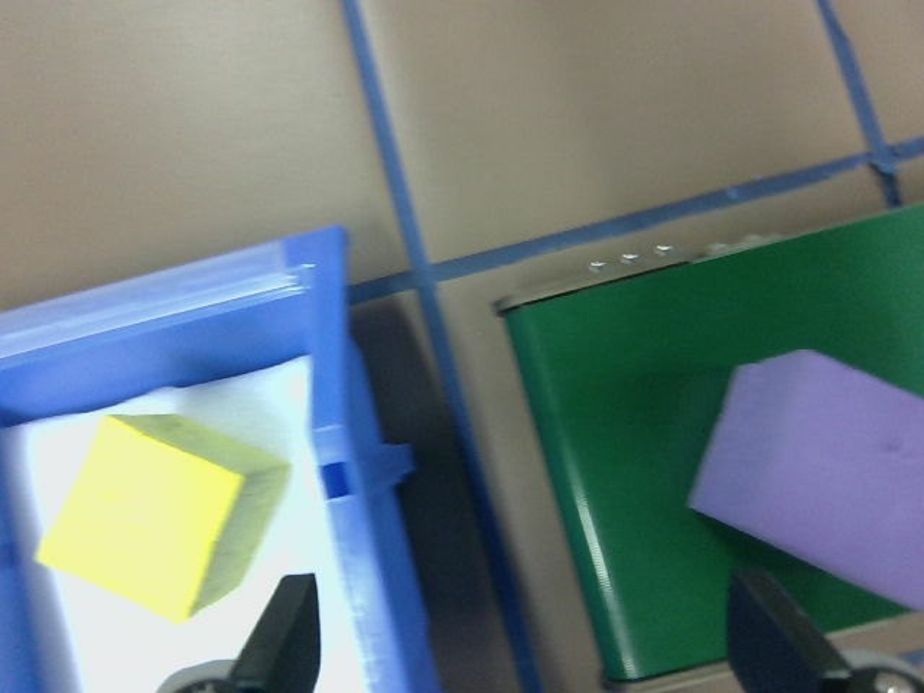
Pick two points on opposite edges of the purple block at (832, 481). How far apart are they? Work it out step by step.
Physical size ≈ 6.3 cm
Endpoints: (800, 558), (877, 379)
Size in pixels = √((877 − 800)² + (558 − 379)²) = 195 px
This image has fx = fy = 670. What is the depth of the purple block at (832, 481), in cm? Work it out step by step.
Depth = focal length × physical size ÷ size in pixels = 670 × 6.3 ÷ 195 = 21.6 cm
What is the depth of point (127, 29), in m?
0.365
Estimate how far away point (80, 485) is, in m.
0.246
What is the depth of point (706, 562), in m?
0.253
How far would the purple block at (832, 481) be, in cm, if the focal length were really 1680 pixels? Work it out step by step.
Depth = focal length × physical size ÷ size in pixels = 1680 × 6.3 ÷ 195 = 54.3 cm
